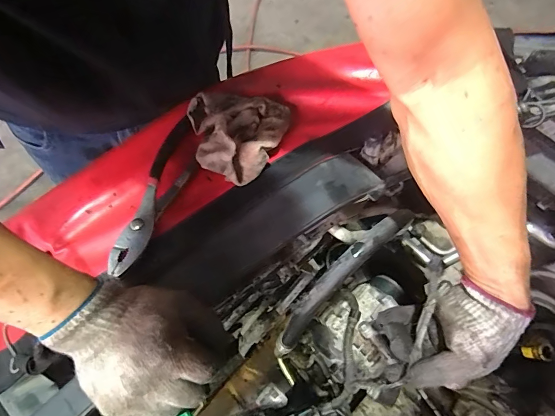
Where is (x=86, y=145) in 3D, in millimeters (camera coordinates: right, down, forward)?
(-284, -94, 555)

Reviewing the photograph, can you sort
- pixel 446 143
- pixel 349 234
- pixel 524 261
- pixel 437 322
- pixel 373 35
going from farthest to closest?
pixel 349 234, pixel 437 322, pixel 524 261, pixel 446 143, pixel 373 35

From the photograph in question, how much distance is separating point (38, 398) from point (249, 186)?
29.3 cm

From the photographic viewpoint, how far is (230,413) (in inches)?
43.70

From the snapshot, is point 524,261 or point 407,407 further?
point 407,407

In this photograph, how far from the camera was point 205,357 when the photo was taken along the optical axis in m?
0.315

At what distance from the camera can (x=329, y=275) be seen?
17.73 inches

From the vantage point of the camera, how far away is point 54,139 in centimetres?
53.1

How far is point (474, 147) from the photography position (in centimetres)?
29.5

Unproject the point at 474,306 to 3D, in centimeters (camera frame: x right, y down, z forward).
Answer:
(19.5, 9.8, 36.9)

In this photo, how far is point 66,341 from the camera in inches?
11.92

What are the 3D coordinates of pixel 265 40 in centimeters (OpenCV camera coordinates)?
(-5.8, -78.3, 173.8)

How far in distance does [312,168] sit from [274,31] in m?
1.550

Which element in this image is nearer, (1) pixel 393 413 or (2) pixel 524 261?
(2) pixel 524 261

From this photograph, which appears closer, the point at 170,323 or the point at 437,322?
the point at 170,323

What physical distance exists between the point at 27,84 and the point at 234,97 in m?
0.236

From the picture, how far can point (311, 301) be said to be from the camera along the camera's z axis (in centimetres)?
46.2

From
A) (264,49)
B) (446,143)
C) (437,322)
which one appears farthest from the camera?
(264,49)

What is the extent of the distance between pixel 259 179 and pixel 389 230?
17.2cm

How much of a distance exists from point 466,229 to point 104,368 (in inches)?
13.10

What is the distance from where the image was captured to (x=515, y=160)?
29.7 cm

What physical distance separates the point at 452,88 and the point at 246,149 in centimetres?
21.7

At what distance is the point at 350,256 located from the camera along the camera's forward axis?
0.443 meters
